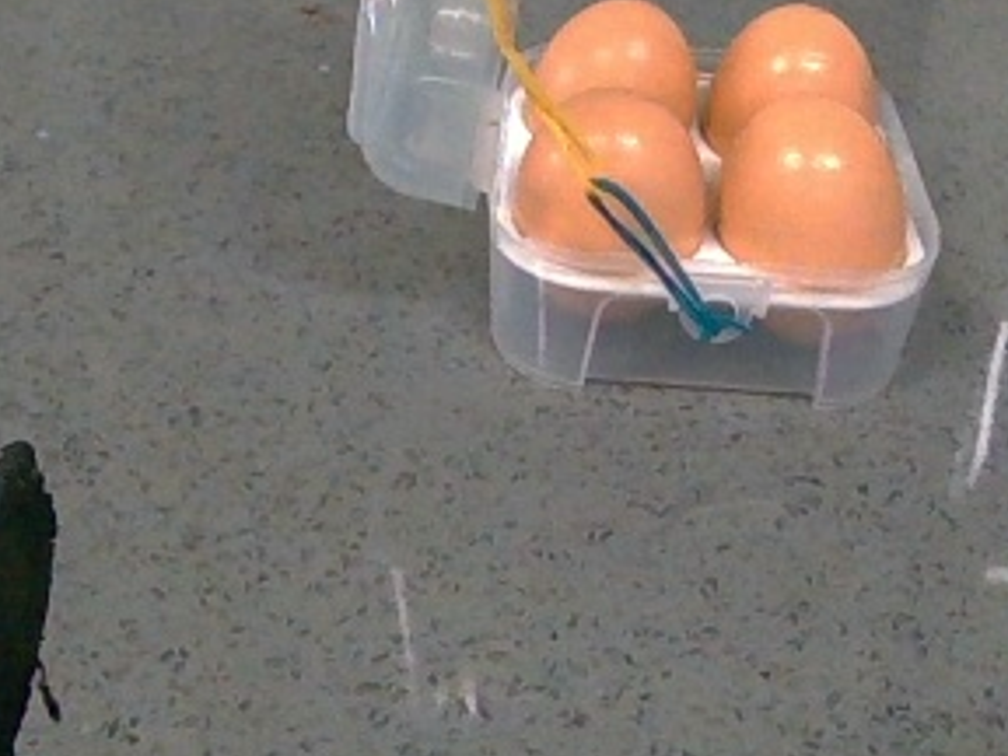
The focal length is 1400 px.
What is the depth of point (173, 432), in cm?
29.6
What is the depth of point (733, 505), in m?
0.286
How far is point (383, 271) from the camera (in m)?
0.348
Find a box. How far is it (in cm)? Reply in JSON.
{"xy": [439, 120], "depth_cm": 30.1}
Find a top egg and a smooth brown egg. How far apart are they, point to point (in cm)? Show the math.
Top egg: at (617, 43), depth ≈ 33.1 cm
Smooth brown egg: at (796, 50), depth ≈ 33.0 cm
Difference across the image ≈ 4.2 cm
Depth difference = 33.1 − 33.0 = 0.1 cm
Straight-line distance = √(difference across the image² + depth difference²) = √(4.2² + 0.1²) = 4.2 cm
